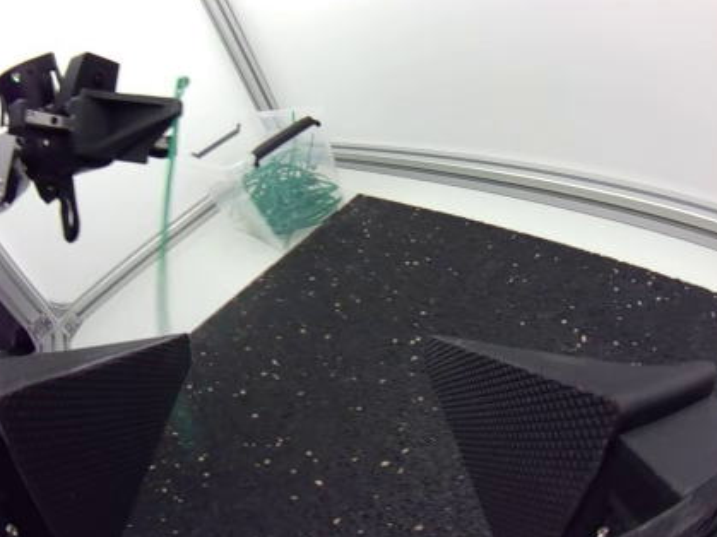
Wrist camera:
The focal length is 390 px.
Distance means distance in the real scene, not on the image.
The distance of the spot at column 420, row 28 from the spot at column 486, row 67 is about 11.3 centimeters.
A straight line from the spot at column 86, row 255 to the spot at column 514, row 366 would be 89.2 centimeters long.
The distance between the lens and the spot at column 514, row 366 is 7.3 centimeters.
The range from the camera to the spot at column 582, row 89 is 37.5 centimeters.
The spot at column 416, row 359 lies at roughly 36.6 centimeters from the camera.
The spot at column 86, row 255 is more remote from the camera than the spot at column 486, row 67 by 25.4 centimeters.
Taking depth into account, the spot at column 171, row 525 and the spot at column 582, row 89 are 65.2 centimeters apart.
The distance from the camera to the spot at column 420, row 28 is 47.4 centimeters.
